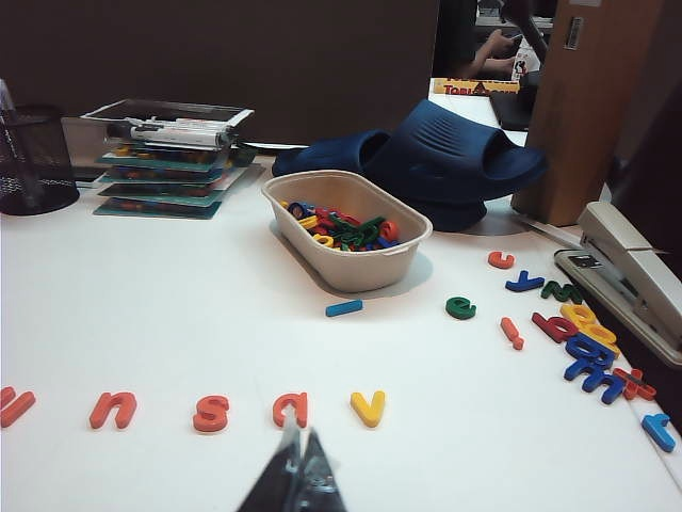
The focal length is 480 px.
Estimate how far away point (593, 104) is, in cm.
47.9
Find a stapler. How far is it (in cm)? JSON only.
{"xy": [616, 266], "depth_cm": 40.1}
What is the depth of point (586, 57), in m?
0.46
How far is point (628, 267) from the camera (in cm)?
38.5
